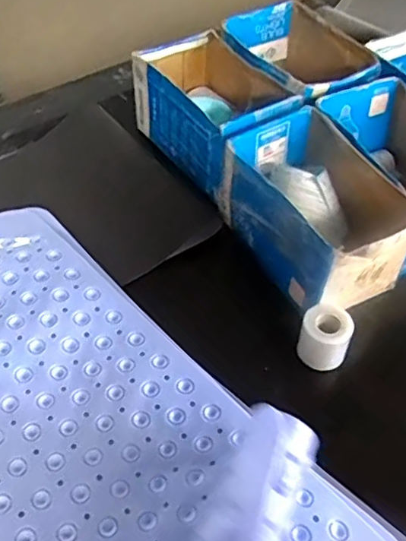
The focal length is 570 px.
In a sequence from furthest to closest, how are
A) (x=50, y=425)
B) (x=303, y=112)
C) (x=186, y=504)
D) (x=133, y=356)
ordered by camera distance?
1. (x=303, y=112)
2. (x=133, y=356)
3. (x=50, y=425)
4. (x=186, y=504)

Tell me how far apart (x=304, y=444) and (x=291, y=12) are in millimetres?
912

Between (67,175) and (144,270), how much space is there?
229 millimetres

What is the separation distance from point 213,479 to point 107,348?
23.2cm

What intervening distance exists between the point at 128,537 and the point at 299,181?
546 millimetres

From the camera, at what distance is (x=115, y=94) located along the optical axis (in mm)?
1248

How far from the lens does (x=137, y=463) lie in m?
0.651

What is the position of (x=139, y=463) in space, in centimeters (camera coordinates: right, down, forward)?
(-7.4, 22.5, 65.0)

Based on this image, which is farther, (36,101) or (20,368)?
(36,101)

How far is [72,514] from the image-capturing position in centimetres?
61.1

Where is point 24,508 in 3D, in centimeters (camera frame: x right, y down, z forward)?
(-19.7, 26.3, 61.4)

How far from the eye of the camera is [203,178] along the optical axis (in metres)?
0.995

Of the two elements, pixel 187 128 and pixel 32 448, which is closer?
pixel 32 448

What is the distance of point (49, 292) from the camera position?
0.811 m

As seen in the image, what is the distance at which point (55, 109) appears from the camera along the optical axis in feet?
3.998

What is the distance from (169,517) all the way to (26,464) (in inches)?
7.03

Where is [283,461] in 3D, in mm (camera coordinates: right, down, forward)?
(82, 194, 565)

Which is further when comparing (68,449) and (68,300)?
(68,300)

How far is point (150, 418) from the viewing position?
2.262 ft

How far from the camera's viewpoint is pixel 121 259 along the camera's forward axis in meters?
1.023

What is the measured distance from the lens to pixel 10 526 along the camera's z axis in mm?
601

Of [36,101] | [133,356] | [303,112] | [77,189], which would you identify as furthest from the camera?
[36,101]

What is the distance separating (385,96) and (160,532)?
77.2cm
